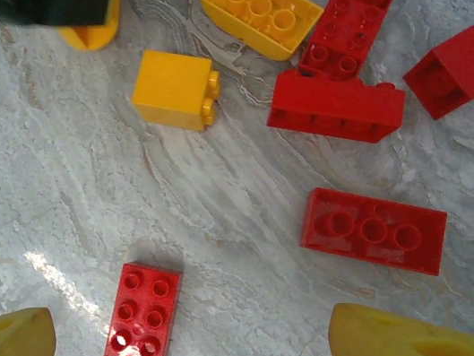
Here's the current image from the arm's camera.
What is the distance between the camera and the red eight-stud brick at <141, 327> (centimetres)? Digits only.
18.5
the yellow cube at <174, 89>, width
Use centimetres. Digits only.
4.8
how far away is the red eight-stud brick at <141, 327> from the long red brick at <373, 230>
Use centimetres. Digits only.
13.0
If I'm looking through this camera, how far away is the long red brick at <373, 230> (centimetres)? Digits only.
17.7
